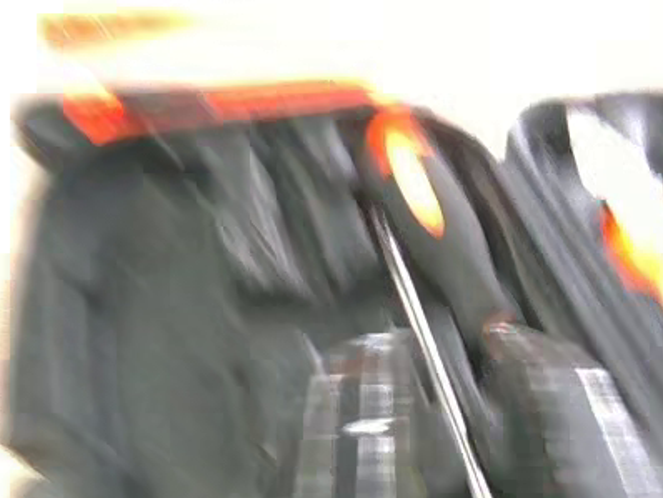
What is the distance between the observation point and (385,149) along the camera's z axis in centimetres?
21.2

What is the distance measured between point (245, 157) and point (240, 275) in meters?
0.044

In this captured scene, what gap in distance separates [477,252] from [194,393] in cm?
8.7

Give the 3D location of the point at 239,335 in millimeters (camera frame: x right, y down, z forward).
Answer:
(-24, 23, 174)

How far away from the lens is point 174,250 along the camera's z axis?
0.630 feet

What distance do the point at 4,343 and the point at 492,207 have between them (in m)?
0.140

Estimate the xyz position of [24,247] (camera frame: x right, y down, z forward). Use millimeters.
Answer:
(-80, 0, 178)

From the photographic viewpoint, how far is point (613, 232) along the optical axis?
198mm

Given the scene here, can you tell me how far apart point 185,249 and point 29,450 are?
0.067 meters

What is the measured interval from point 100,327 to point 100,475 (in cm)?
4.1

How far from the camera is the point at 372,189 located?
205mm

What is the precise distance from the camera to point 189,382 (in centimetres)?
16.6

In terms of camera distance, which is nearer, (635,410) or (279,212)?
(635,410)

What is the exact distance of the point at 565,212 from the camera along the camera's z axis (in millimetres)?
201

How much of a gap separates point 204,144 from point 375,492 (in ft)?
0.543

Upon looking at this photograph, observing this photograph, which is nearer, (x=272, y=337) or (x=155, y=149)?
(x=272, y=337)

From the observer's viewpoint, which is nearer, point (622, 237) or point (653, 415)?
point (653, 415)

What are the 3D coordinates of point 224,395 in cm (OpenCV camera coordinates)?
(-2.6, 3.7, 16.4)

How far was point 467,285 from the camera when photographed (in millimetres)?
182

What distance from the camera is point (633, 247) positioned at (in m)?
0.195

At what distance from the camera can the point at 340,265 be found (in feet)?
0.618
